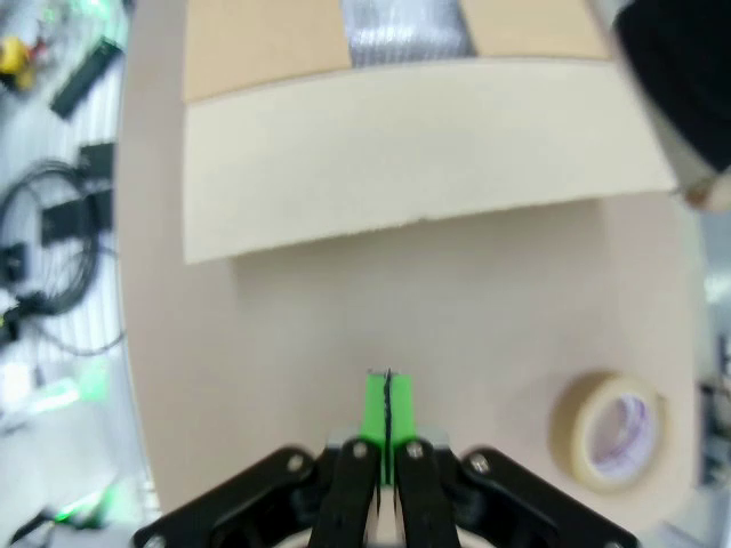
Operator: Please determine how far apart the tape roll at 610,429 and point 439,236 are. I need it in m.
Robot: I get 0.270 meters.
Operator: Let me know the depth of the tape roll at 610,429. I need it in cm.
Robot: Roughly 36.1 centimeters.
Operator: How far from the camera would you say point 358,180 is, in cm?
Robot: It's roughly 24.8 centimeters from the lens.
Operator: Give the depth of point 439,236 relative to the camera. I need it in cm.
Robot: About 37.0 centimeters from the camera.
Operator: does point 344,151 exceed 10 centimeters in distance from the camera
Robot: Yes.
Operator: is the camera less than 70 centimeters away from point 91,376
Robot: Yes.
